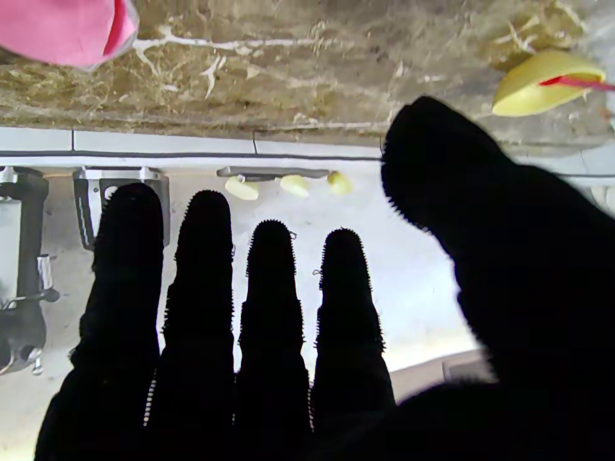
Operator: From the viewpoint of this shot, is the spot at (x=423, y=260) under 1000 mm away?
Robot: yep
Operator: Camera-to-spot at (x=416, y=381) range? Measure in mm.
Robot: 502 mm
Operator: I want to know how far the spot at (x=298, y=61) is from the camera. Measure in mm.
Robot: 328 mm
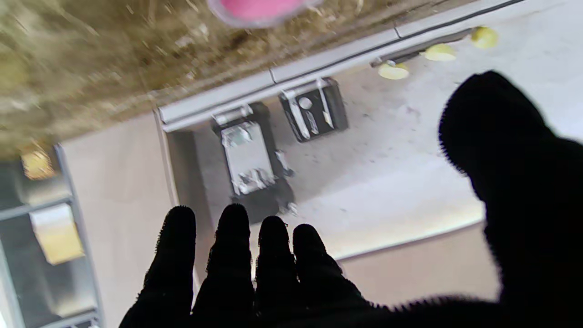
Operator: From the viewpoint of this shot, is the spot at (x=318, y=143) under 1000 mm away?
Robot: yep
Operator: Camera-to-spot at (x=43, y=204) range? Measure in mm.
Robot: 542 mm
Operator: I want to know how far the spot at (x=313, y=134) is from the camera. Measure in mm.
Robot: 453 mm
